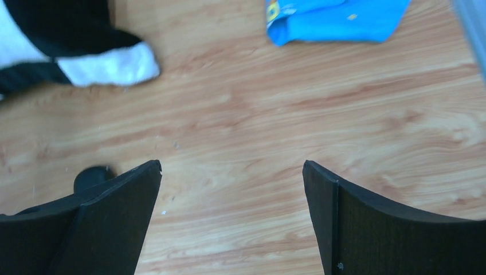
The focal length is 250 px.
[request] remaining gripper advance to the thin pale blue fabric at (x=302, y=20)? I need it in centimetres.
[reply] 27.7 centimetres
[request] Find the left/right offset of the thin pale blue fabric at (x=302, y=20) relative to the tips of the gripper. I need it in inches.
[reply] Right: 3.7 inches
